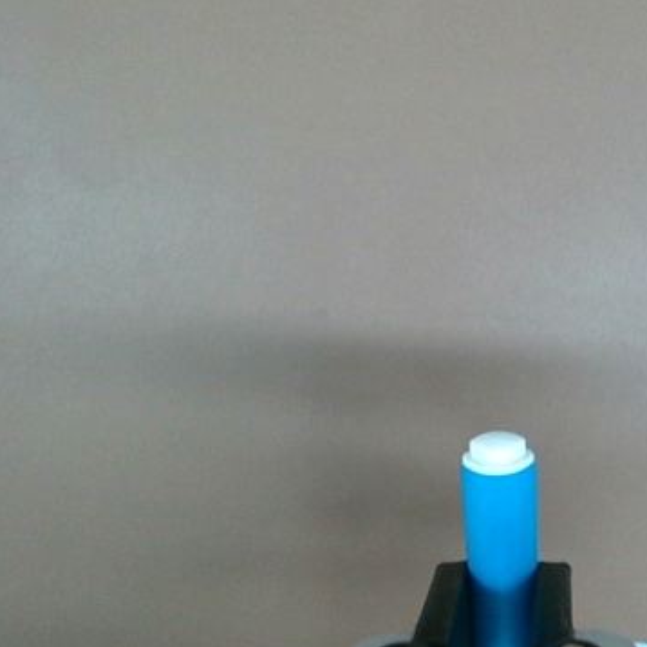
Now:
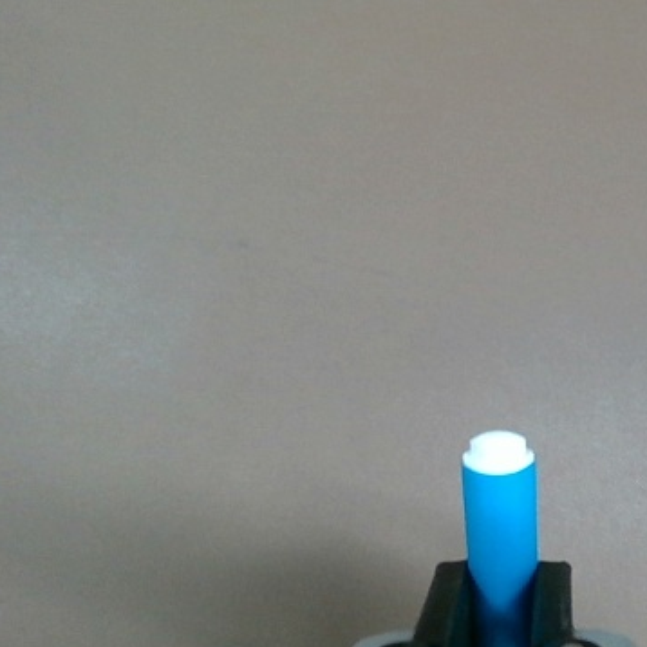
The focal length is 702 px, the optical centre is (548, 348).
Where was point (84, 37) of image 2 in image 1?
[113, 133]
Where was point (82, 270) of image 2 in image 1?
[194, 370]
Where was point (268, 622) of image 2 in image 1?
hidden
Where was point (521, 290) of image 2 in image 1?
[590, 312]
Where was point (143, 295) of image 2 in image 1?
[254, 383]
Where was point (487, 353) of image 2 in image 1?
[570, 378]
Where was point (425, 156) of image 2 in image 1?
[470, 192]
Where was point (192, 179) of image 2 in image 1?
[261, 263]
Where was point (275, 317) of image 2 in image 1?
[374, 381]
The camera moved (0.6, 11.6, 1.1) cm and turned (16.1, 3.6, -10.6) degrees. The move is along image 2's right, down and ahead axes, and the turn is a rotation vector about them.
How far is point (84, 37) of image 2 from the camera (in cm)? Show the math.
Match in image 1: (113, 133)
Lens distortion: too large to triangulate
Depth by eye ≈ 37.7 cm
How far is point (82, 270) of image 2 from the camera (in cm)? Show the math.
Match in image 1: (194, 370)
Lens distortion: small
Corrected for the turn = (194, 370) rotated by (-16.1, -3.6, 10.6) degrees = (106, 501)
Parallax in y = 501 - 270 = 231 px
Pixels from centre = 501 - 348 = 153 px
Depth = (focal length × move down - pixels from centre × move ahead) / parallax = (702 × 11.6 - 153 × 1.1) / 231 = (8143.2 - 168.3) / 231 = 7974.9 / 231 = 34.5 cm
